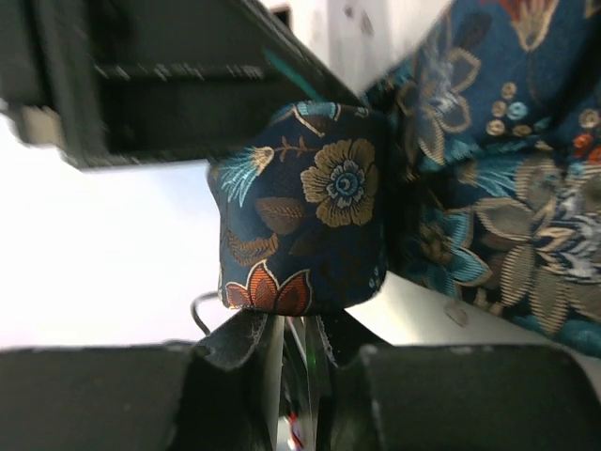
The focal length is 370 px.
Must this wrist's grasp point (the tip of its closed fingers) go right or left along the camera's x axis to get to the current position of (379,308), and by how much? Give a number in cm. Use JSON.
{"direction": "right", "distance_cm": 3.9}

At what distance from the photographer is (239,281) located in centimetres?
10.2

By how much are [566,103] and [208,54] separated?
3.39 inches

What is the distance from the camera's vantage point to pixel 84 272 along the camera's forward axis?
0.571 metres

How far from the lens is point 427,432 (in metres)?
0.033

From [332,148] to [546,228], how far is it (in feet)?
0.169

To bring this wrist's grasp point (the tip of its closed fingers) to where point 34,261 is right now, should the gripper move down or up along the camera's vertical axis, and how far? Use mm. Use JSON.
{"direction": "down", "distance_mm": 32}

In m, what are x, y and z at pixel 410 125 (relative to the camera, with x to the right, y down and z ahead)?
(0.031, -0.028, 0.100)

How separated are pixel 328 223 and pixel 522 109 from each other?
0.166ft

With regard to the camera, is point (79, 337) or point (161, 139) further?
point (79, 337)

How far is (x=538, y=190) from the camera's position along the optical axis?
0.070 m

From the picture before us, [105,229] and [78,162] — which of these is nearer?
[78,162]

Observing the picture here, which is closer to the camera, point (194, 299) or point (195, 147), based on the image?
point (195, 147)

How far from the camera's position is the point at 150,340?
0.657 m

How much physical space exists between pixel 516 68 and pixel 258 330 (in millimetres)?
75

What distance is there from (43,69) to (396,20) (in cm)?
10.6

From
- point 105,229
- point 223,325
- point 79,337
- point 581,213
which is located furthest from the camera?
point 79,337

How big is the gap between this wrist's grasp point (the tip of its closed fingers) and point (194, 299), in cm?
54.4

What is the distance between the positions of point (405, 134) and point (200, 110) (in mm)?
59

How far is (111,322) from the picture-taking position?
0.619 metres

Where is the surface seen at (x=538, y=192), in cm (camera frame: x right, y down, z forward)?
(4.6, -0.7, 7.0)

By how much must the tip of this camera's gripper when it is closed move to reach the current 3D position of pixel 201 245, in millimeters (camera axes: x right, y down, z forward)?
(-160, 11, 464)

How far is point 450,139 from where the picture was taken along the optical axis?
0.085 m

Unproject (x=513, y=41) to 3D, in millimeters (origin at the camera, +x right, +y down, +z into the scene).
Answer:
(38, -33, 65)

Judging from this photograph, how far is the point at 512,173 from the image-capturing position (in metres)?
0.075

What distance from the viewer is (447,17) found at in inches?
3.14

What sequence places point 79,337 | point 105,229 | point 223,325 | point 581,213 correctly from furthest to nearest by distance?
point 79,337 → point 105,229 → point 223,325 → point 581,213
